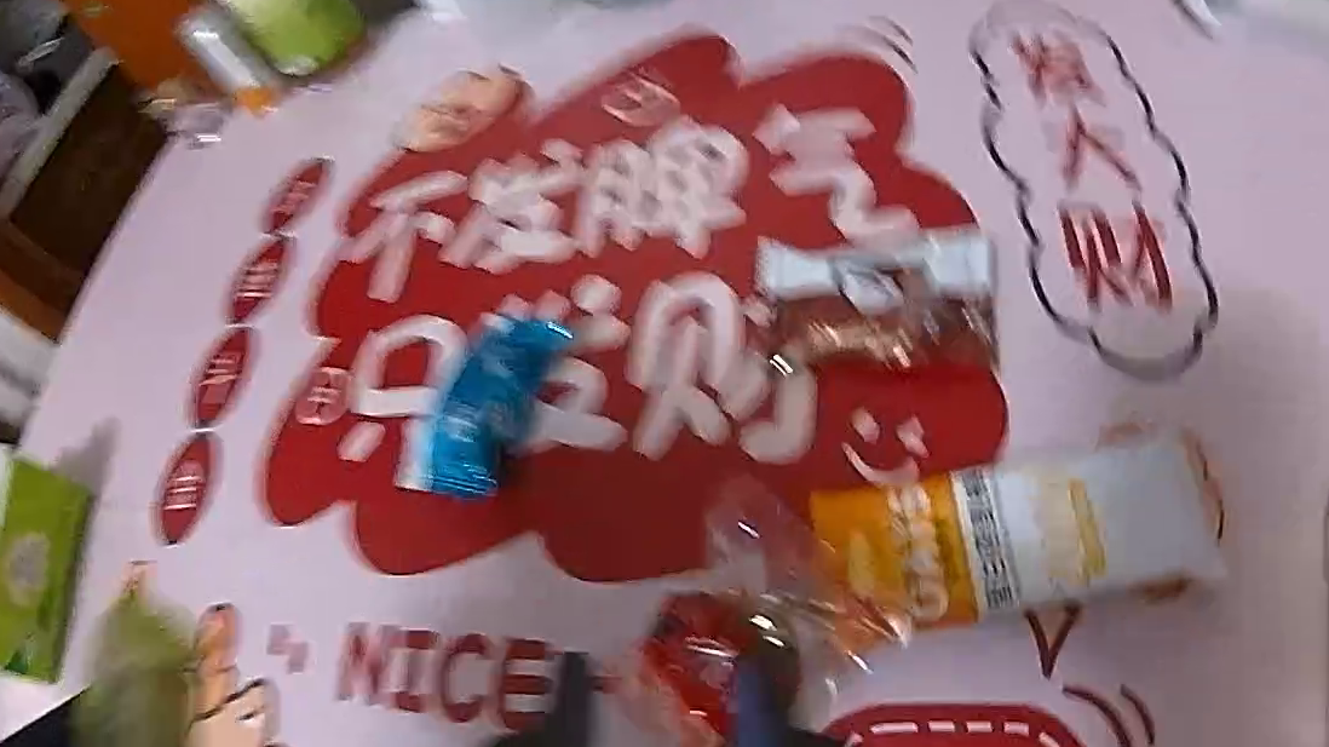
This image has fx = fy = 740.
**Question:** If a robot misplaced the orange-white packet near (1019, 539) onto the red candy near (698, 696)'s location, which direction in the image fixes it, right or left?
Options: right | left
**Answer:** right

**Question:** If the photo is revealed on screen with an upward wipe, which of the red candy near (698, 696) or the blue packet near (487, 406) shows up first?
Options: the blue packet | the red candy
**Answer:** the red candy

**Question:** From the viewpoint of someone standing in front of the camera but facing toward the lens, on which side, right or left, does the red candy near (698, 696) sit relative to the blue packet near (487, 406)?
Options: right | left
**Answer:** left

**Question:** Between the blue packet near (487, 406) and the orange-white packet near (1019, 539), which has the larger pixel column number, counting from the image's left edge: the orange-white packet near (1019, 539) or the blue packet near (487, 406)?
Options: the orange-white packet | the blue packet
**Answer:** the orange-white packet

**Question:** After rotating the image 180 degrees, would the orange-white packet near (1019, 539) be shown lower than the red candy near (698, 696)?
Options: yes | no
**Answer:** yes

